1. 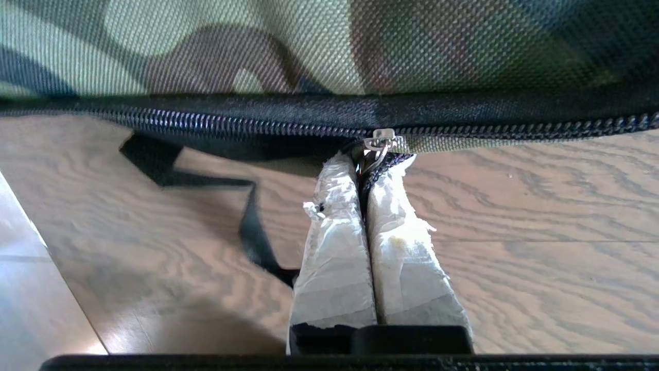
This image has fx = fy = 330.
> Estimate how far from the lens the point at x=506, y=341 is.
0.277 meters
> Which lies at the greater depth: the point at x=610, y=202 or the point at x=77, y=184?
The point at x=77, y=184
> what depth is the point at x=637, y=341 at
0.238 meters
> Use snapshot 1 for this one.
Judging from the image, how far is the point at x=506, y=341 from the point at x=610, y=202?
0.142 meters
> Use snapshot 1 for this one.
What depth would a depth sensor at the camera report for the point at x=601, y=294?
0.233 meters
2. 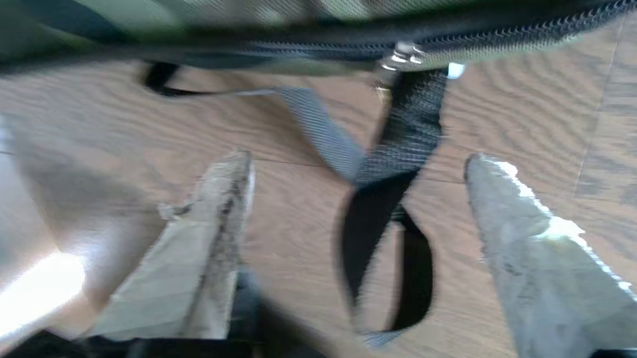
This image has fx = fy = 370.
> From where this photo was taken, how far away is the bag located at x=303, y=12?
0.121 meters
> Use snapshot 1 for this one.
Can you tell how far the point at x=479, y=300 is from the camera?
0.269 meters
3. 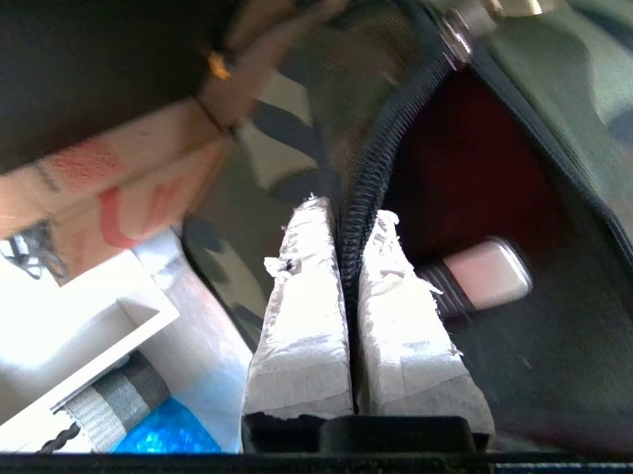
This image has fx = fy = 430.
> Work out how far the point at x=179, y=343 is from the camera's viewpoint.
1.160 meters
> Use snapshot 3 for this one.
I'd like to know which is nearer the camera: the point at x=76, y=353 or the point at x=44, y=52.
The point at x=44, y=52
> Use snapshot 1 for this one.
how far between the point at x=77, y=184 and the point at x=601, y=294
0.533 meters
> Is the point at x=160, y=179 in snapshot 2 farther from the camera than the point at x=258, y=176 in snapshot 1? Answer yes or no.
Yes
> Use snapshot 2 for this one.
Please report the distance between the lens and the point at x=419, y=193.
0.314 meters
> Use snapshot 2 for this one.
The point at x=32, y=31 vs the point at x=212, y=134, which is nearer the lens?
The point at x=32, y=31
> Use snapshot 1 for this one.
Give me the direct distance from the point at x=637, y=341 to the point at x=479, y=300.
0.107 meters
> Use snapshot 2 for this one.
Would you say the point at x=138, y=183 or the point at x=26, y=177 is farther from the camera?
The point at x=26, y=177
